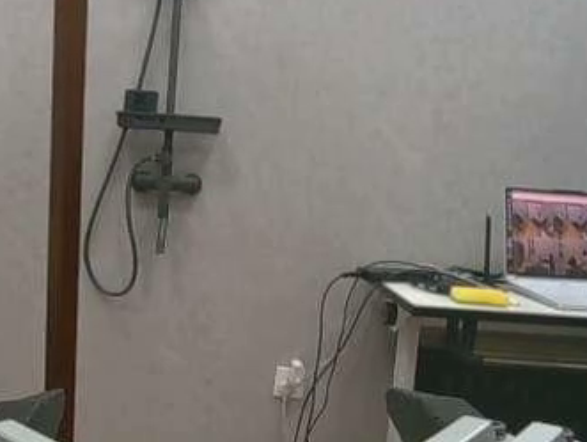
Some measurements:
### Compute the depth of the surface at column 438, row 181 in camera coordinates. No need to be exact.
2.0 m.

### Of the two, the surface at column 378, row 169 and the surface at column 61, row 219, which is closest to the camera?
The surface at column 61, row 219.

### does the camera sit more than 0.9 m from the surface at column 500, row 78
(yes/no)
Yes.

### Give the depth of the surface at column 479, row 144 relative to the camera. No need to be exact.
2.0 m.

